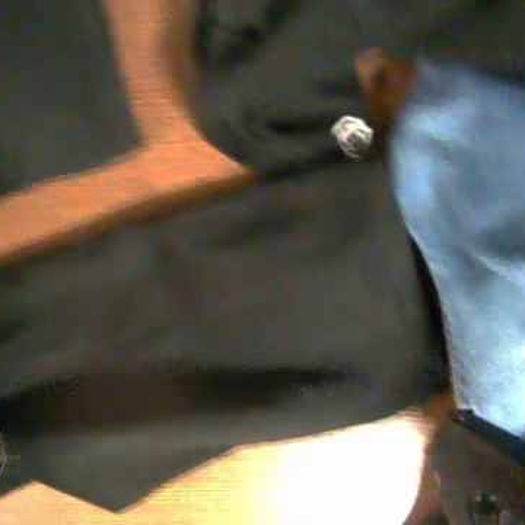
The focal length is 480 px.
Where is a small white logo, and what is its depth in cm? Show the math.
Pixel: (353, 131)
Edges: (337, 121), (366, 150)
Span in the image = √((366 − 337)² + (150 − 121)²) = 41 px
True span ≈ 2.0 cm
Distance from the camera = focal length × true span / span in the image = 480 × 2.0 / 41 = 23.4 cm
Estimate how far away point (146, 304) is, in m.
0.26
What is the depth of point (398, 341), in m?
0.25
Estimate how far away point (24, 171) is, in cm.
25.1
